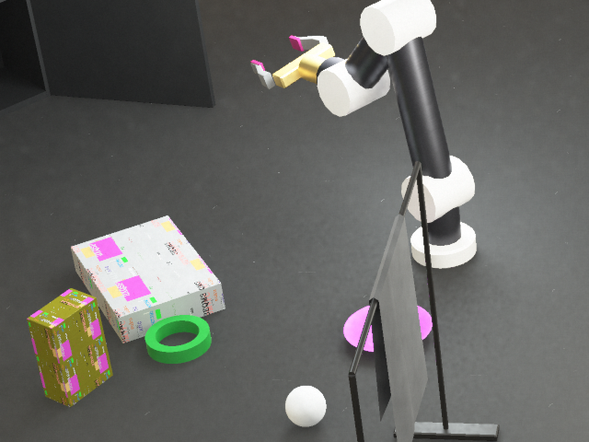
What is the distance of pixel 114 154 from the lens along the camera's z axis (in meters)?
3.78

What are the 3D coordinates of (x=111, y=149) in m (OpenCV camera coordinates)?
(-0.374, -0.146, 3.800)

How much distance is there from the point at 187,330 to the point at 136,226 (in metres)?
0.31

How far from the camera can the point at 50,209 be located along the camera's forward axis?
3618 millimetres

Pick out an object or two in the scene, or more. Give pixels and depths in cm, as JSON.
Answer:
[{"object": "ball", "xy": [306, 406], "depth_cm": 287.4}, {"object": "box", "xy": [146, 277], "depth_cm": 325.2}]

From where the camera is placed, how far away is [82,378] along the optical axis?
304.4 centimetres

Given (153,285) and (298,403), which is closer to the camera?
(298,403)

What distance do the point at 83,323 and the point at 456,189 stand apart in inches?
27.04

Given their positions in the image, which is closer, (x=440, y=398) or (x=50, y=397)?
(x=440, y=398)

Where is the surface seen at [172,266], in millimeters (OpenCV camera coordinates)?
(-215, 80, 3272)

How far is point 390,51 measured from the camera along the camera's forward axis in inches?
121.68

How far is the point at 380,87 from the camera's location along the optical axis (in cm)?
323.1

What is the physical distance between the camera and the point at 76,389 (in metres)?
3.04

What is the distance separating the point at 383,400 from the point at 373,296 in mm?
178

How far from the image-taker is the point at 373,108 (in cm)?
381.1

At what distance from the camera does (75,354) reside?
301.6 centimetres

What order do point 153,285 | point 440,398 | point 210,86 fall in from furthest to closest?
point 210,86 > point 153,285 > point 440,398

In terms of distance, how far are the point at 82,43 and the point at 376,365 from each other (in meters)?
1.75
